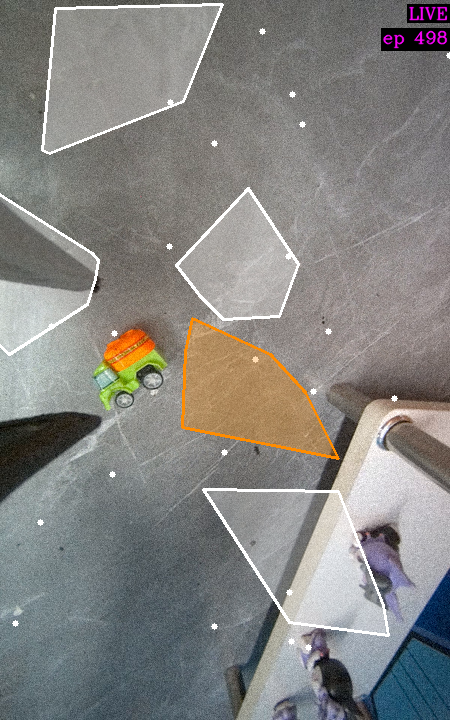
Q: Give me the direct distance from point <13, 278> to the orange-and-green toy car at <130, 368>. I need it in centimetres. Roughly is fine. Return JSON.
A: {"result_cm": 9}
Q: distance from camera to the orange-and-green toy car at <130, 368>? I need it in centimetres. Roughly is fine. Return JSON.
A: {"result_cm": 17}
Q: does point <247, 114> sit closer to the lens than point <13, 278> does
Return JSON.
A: {"result": false}
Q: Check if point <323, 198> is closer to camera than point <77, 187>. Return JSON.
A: {"result": false}
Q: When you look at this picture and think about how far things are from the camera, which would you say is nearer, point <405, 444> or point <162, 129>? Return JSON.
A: {"result": "point <162, 129>"}
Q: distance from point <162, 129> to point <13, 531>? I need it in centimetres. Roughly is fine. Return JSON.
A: {"result_cm": 31}
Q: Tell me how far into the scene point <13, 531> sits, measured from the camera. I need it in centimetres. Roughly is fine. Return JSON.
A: {"result_cm": 21}
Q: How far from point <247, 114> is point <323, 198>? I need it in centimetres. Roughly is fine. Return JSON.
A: {"result_cm": 7}
